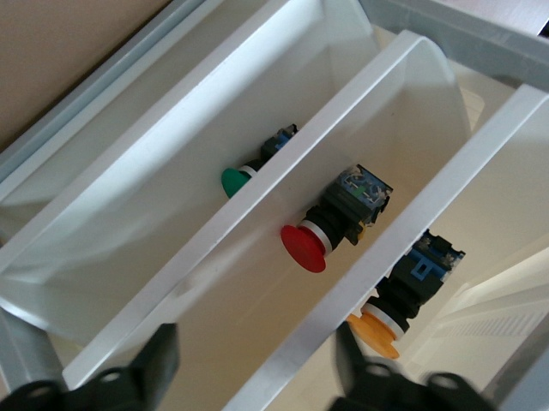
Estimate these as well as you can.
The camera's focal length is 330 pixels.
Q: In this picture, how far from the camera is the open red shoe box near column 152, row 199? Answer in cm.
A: I don't see the open red shoe box anywhere in the frame.
Q: Is the camera closer to the spot at column 34, row 263 than to the green button? Reply YES or NO.
A: YES
Q: Ranking the spot at column 283, row 15 and the red button near column 304, row 248 by distance from the camera, which comes out farther?
A: the red button near column 304, row 248
